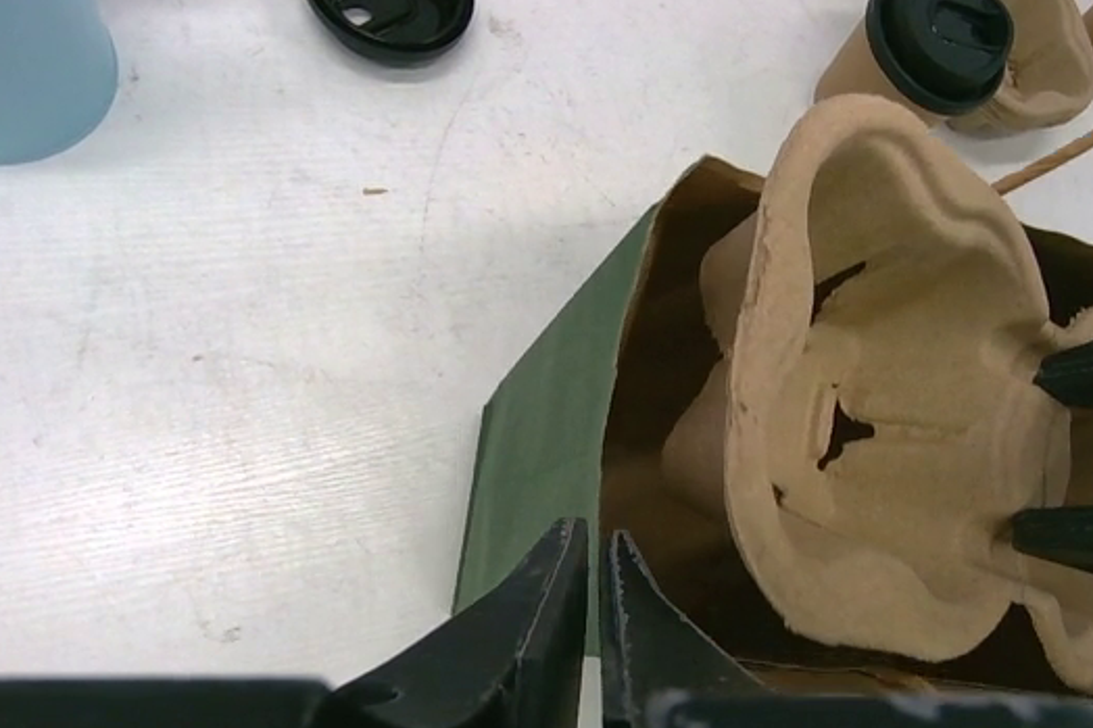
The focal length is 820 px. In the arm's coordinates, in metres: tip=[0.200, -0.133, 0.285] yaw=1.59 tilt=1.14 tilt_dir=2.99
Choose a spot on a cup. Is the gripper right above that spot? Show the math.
Cup: at (927, 51)
Where the gripper would land: (428, 598)
Error right in the image ≈ 0.230 m
Error up in the image ≈ 0.286 m
Image right, in the arm's axes = (cos(yaw), sin(yaw)) = (cos(1.59), sin(1.59)) = (-0.019, 1.000)
Image up, in the arm's axes = (-sin(yaw), cos(yaw)) = (-1.000, -0.019)
Move = error right * image right + error up * image up = 0.230 * (-0.019, 1.000) + 0.286 * (-1.000, -0.019) = (-0.290, 0.225) m
Target = tip + move = (0.200, -0.133) + (-0.290, 0.225) = (-0.090, 0.092) m
Distance to move = sqrt((-0.290)^2 + 0.225^2) = 0.367 m
Lined up (within 0.02 m)? 0.367 >= 0.02, so no
